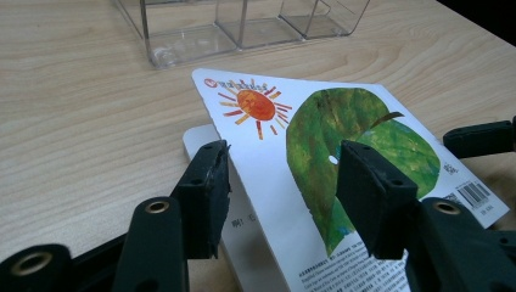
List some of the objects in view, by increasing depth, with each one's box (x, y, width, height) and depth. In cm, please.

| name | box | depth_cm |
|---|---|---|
| white picture book | [184, 69, 325, 223] | 10.2 |
| clear plastic organizer | [113, 0, 256, 68] | 24.4 |

